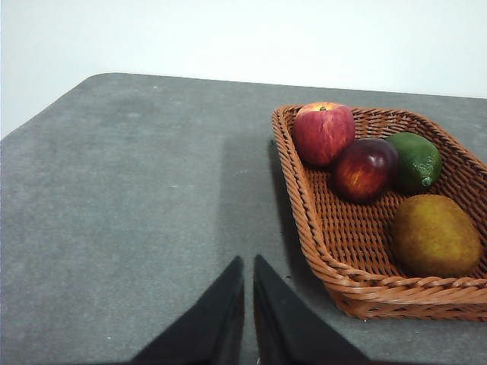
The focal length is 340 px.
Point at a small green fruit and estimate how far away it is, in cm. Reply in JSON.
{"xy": [415, 160], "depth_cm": 34.3}
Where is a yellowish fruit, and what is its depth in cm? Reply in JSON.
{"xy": [435, 236], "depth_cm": 24.9}
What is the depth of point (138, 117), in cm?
51.4
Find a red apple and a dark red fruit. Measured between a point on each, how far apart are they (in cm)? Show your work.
Red apple: pixel (323, 133), depth ≈ 36.5 cm
Dark red fruit: pixel (363, 169), depth ≈ 32.2 cm
Gap in the image plane ≈ 4.8 cm
Depth gap = 36.5 - 32.2 = 4.3 cm
Total distance = sqrt(gap in the image plane^2 + depth gap^2) = sqrt(4.8^2 + 4.3^2) = 6.4 cm
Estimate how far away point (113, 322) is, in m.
0.229
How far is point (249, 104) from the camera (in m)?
0.599
